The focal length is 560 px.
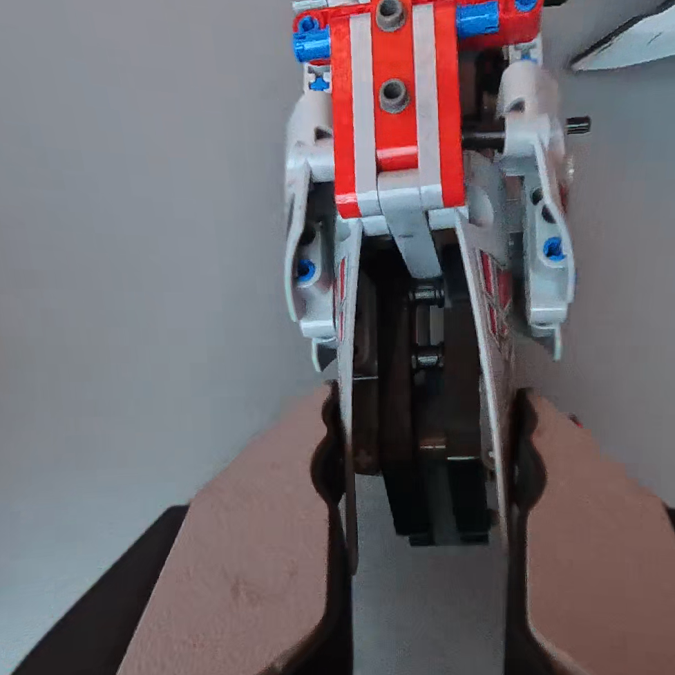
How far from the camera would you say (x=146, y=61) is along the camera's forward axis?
0.705ft

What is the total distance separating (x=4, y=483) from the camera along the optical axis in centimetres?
17.9

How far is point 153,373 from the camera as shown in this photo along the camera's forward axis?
0.193 metres

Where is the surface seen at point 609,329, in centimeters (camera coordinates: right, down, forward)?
(11.7, -0.2, 22.6)

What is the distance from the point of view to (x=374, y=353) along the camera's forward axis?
125 mm

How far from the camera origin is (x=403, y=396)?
0.122 metres

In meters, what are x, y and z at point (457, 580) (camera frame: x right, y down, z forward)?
(0.045, 0.093, 0.193)

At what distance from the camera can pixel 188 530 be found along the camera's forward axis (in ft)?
0.290

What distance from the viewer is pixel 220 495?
0.314 ft

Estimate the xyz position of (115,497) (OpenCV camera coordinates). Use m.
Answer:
(-0.068, 0.053, 0.182)

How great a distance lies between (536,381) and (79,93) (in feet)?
0.597

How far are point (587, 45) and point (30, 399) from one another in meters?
0.254

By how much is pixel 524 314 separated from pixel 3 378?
0.154m

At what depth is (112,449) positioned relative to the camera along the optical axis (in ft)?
0.609

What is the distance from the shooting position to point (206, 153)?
0.212 m
